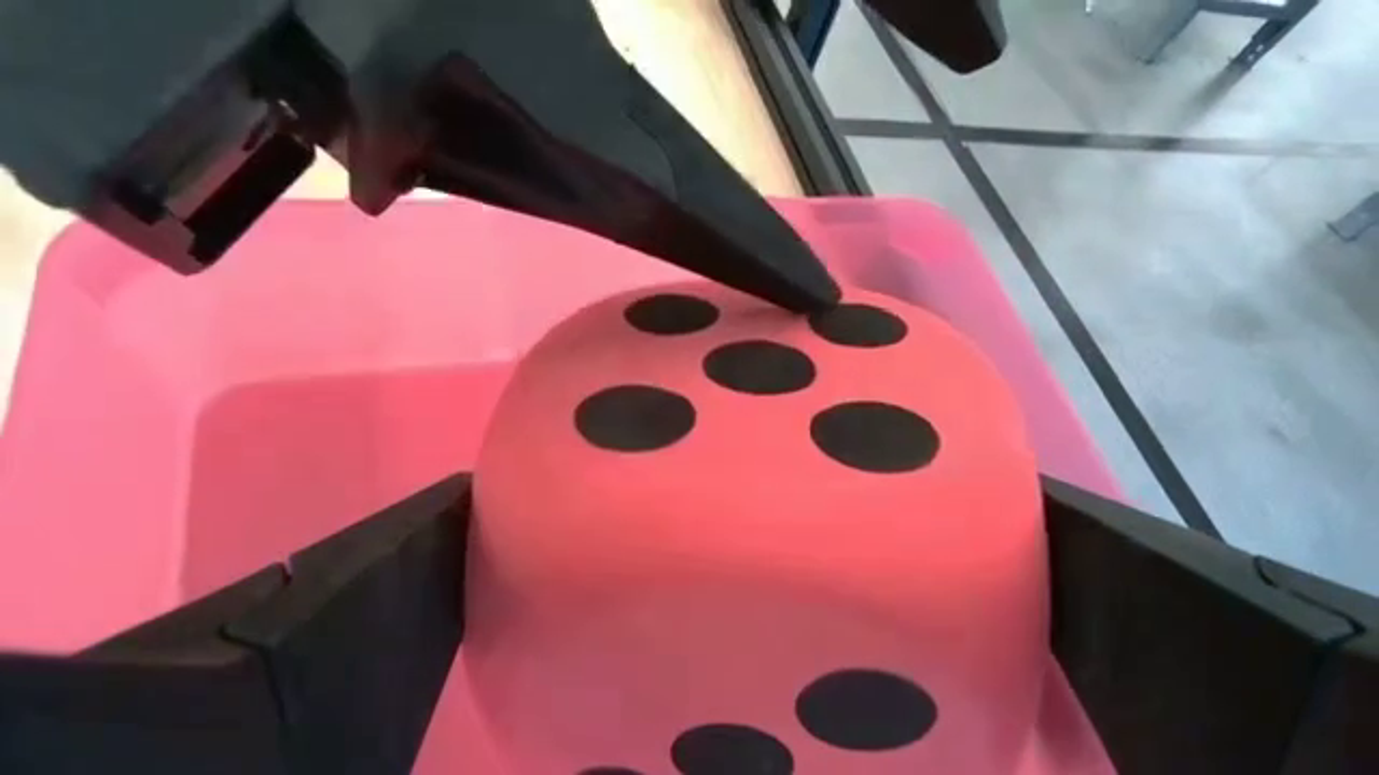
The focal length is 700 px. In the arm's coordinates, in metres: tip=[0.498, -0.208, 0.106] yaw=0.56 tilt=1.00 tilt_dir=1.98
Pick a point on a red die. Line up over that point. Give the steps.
Red die: at (755, 496)
Where the gripper would land: (752, 505)
Gap right in the picture ≈ -0.008 m
Gap up in the picture ≈ -0.010 m
Picture right, in the arm's axes = (cos(yaw), sin(yaw)) = (cos(0.56), sin(0.56)) = (0.847, 0.531)
Picture up, in the arm's axes = (-sin(yaw), cos(yaw)) = (-0.531, 0.847)
Move = gap right · picture right + gap up · picture up = -0.008 · (0.847, 0.531) + (-0.010) · (-0.531, 0.847) = (-0.001, -0.013) m
Goal = tip + move = (0.498, -0.208) + (-0.001, -0.013) = (0.497, -0.221) m
Distance to move = √((-0.001)² + (-0.013)²) = 0.013 m
Lined up before moving (within 0.02 m)? 0.013 < 0.02, so yes
